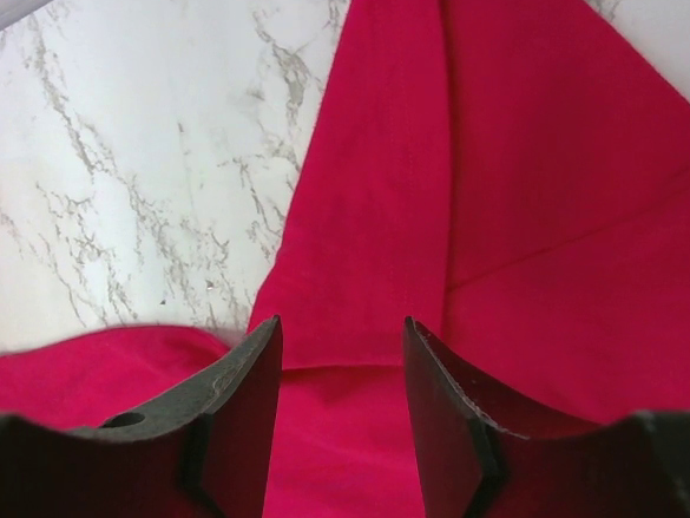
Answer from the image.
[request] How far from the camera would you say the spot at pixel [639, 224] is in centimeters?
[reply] 15.1 cm
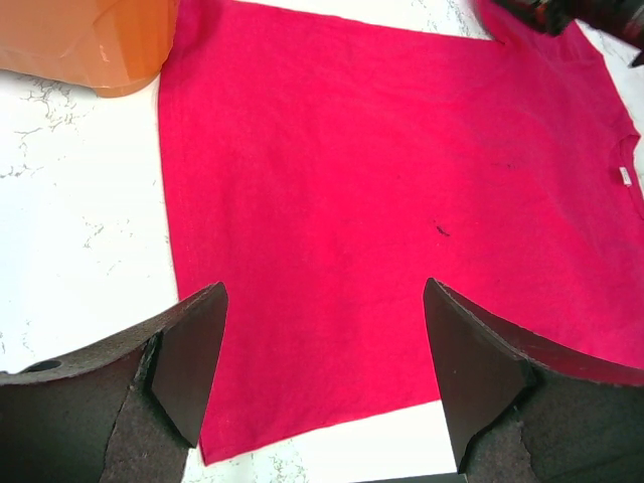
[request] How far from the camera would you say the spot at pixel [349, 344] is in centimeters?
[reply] 37.4 cm
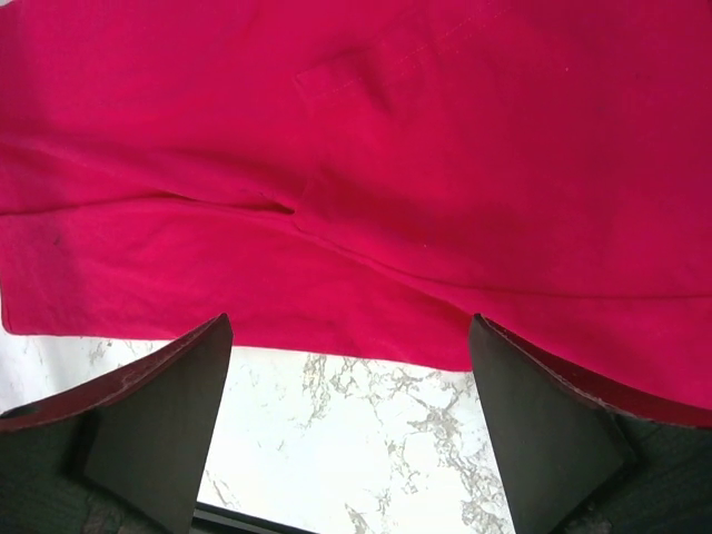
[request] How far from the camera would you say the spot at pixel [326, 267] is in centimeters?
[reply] 28.0 cm
